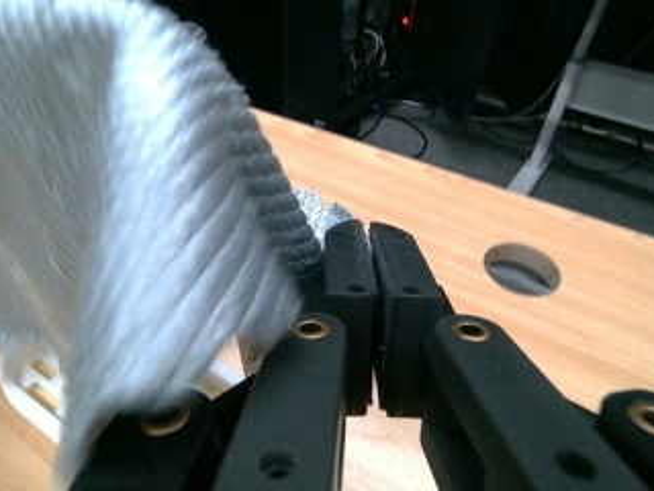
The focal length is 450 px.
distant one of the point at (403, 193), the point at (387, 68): the point at (387, 68)
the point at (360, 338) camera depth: 80 mm
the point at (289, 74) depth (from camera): 1543 mm
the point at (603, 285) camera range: 283 mm
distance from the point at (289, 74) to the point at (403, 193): 1325 mm
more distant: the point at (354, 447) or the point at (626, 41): the point at (626, 41)
